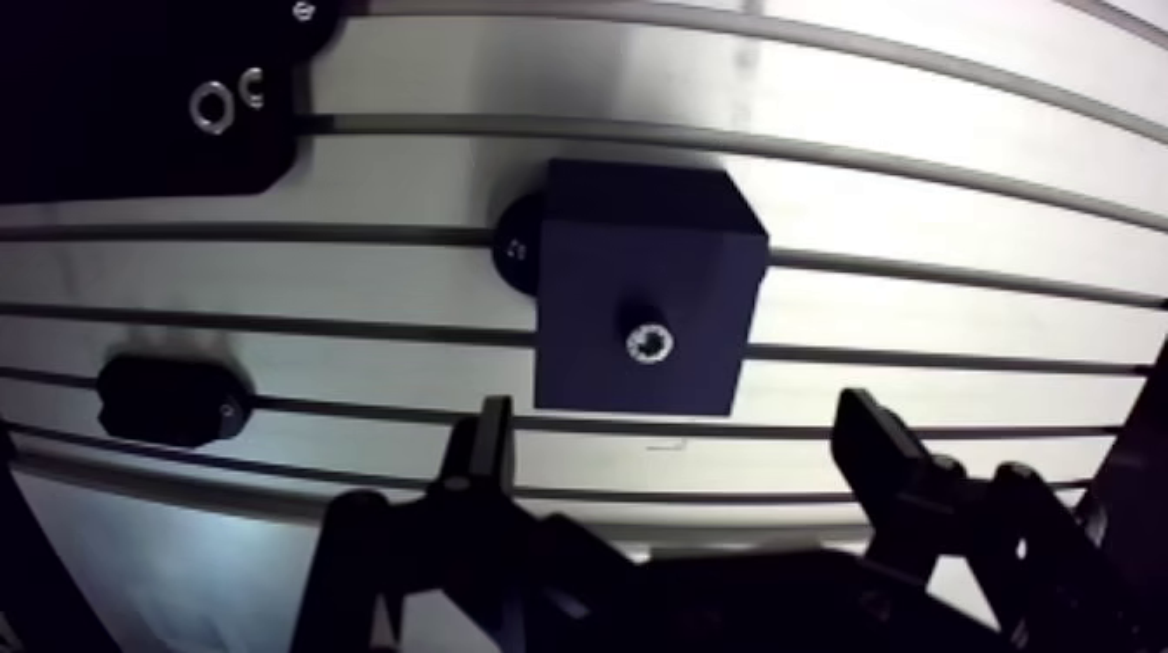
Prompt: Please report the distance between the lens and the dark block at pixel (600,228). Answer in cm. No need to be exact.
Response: 21cm

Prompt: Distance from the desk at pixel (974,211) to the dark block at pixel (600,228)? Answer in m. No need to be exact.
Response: 0.20m

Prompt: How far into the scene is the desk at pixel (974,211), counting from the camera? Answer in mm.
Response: 270mm

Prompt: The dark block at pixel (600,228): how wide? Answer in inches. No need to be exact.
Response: 3in

